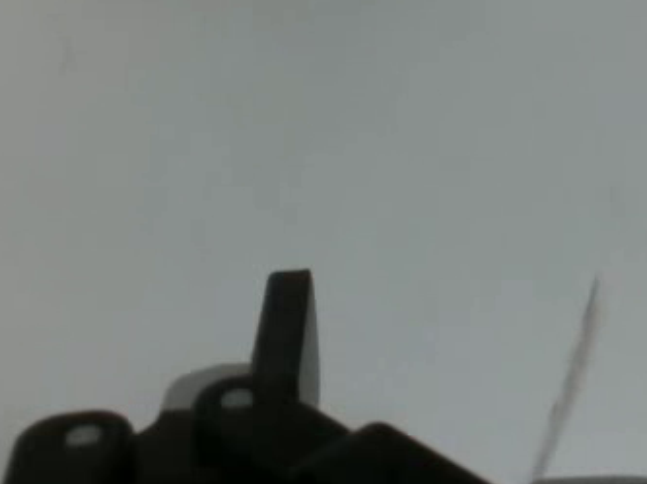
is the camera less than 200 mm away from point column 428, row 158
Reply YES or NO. NO.
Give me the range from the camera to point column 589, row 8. ~437 mm.
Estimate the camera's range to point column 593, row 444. ~383 mm.
